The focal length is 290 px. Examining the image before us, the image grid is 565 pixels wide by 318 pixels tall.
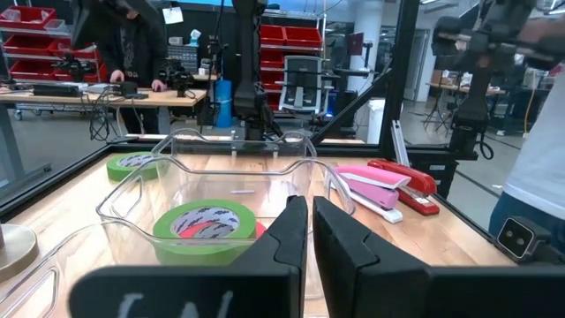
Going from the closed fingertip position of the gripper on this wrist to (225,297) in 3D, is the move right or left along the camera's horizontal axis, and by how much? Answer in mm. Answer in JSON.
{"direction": "left", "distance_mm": 17}

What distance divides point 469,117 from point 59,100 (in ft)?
7.611

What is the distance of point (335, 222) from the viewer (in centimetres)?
8.1

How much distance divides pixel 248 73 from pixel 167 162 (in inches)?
12.54

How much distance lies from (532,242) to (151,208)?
509 millimetres

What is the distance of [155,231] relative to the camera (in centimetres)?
32.7

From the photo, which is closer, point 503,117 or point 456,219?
point 456,219

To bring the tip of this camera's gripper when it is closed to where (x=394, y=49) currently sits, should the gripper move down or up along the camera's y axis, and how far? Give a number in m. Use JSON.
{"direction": "up", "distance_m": 0.300}

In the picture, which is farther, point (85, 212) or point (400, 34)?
point (400, 34)

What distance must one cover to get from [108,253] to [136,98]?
1919mm

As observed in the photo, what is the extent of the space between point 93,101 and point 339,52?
9.730 feet

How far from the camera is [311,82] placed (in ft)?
11.584

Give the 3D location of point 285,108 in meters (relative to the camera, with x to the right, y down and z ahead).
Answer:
(0.008, -0.667, 3.546)

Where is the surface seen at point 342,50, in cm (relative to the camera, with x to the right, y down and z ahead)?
(76.4, -148.7, 381.0)

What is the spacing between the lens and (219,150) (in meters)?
0.762

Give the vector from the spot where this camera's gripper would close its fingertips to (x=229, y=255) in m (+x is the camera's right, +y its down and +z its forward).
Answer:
(-0.067, 0.077, 0.183)

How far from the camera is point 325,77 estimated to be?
138.82 inches

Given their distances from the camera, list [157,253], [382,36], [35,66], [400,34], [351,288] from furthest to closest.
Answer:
[382,36]
[35,66]
[400,34]
[157,253]
[351,288]

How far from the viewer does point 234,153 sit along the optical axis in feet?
2.460

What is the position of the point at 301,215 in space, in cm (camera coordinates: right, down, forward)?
(0.5, 1.6, 8.6)

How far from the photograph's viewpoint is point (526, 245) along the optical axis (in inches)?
14.72

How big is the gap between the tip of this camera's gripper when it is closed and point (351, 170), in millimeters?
449

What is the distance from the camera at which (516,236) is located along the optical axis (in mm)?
387

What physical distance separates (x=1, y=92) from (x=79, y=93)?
582mm

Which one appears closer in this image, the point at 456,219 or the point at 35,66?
the point at 456,219

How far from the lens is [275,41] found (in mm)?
3417

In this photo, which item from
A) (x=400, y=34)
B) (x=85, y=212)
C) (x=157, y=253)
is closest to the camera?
(x=157, y=253)
